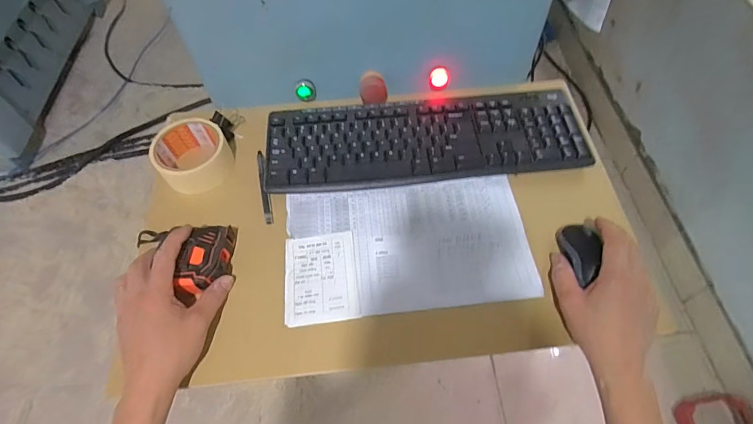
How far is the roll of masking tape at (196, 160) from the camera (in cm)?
54.8
